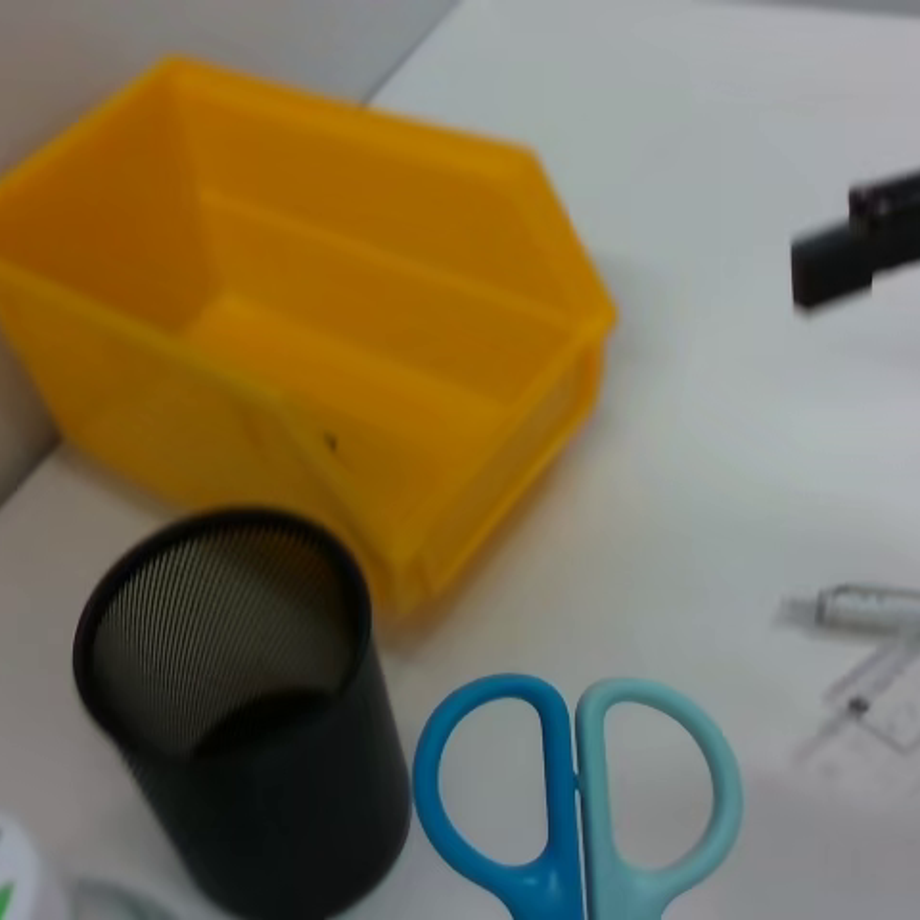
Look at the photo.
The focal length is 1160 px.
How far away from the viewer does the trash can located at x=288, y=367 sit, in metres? The depth is 0.543 metres.
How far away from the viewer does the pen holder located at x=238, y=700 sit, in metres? The depth is 0.407 metres.
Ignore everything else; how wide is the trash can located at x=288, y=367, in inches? Close to 9.5 inches.
